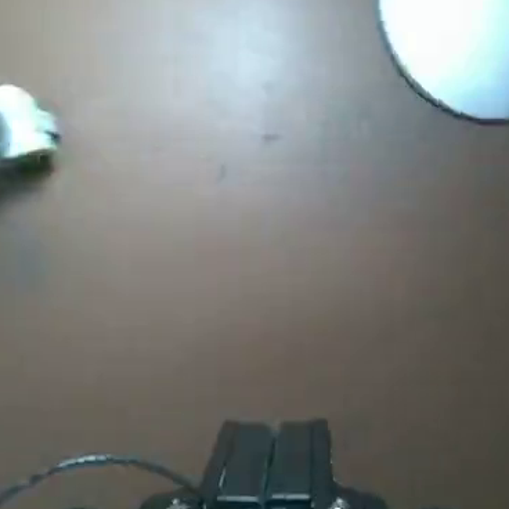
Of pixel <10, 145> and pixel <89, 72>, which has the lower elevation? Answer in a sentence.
The one that's lower is pixel <89, 72>.
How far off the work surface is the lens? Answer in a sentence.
The lens's height over the work surface is 12.2 inches.
